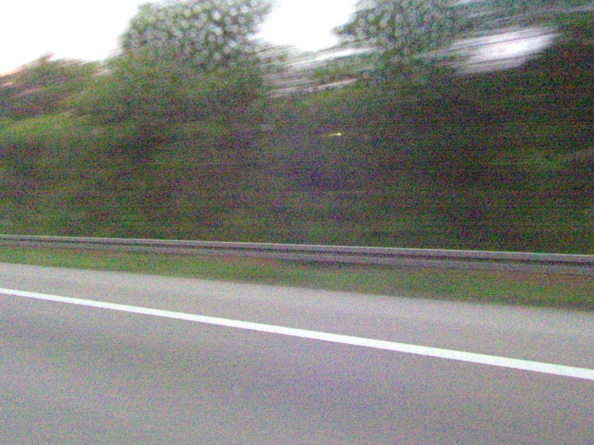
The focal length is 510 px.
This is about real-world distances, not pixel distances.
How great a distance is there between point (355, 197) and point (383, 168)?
3.61 feet

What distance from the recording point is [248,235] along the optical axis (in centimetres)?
1575

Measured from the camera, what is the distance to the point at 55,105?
104 feet

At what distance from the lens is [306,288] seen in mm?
9734

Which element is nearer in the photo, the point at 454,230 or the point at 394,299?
the point at 394,299

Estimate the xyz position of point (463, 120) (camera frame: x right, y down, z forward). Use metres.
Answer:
(4.21, -2.47, 12.60)

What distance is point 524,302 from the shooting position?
793 centimetres

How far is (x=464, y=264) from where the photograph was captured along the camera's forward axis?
8470 millimetres

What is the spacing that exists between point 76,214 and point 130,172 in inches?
140

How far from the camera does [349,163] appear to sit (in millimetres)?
14000

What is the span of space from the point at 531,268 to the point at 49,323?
7123 mm

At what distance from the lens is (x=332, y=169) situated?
1470cm

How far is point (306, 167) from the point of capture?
49.3 feet

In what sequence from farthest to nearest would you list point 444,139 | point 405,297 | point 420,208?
1. point 444,139
2. point 420,208
3. point 405,297

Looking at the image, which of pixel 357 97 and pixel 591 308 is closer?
pixel 591 308

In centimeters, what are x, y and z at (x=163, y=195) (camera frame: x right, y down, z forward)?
(-489, -94, 1884)

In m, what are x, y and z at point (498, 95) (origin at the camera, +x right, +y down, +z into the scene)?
(5.57, -3.36, 13.75)

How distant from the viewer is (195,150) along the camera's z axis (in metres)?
18.1

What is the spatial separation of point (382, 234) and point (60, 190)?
44.4 ft

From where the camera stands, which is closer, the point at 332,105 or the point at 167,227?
the point at 332,105

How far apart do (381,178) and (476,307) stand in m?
6.56

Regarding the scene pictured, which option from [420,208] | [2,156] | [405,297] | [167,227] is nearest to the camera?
[405,297]

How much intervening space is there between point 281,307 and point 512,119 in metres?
9.18
